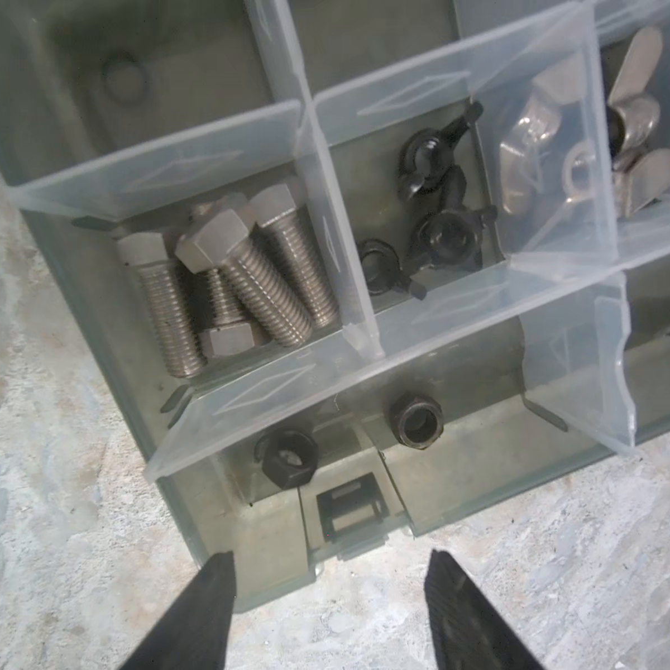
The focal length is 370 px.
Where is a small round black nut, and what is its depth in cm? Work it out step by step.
Pixel: (414, 410)
Opposite edges: (395, 437), (436, 402)
Size in the image = √((436 - 395)² + (437 - 402)²) = 54 px
Real size ≈ 2.3 cm
Depth = focal length · real size / size in the image = 370 · 2.3 / 54 = 15.8 cm
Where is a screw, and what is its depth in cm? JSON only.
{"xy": [143, 252], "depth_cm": 11.8}
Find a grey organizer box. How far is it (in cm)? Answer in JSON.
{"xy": [250, 59], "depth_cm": 13.3}
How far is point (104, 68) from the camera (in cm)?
12.7
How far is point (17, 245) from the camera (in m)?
0.137
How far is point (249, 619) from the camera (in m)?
0.189
